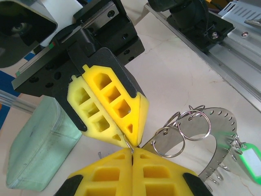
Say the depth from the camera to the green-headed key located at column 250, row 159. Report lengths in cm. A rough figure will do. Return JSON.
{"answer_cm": 18}
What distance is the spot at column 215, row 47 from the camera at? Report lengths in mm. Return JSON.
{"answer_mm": 313}
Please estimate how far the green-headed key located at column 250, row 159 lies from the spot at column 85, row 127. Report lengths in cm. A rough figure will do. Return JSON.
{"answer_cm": 19}
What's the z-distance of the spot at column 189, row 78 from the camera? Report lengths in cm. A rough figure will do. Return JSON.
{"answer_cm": 32}
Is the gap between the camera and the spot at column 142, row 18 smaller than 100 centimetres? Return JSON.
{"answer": true}
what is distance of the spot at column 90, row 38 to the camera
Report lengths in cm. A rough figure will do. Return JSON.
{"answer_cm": 11}
